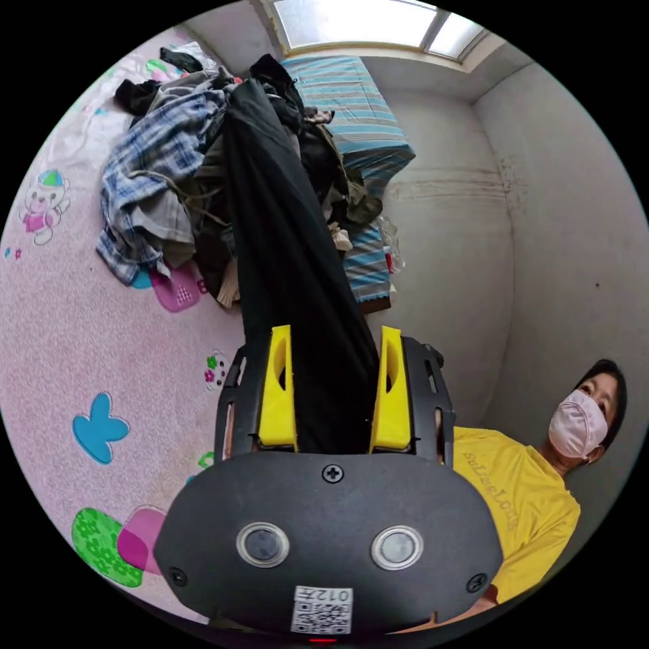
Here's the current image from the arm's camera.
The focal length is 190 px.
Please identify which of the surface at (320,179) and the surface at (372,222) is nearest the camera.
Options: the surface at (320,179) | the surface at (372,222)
the surface at (320,179)
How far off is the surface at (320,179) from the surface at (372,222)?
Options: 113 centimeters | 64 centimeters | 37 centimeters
64 centimeters
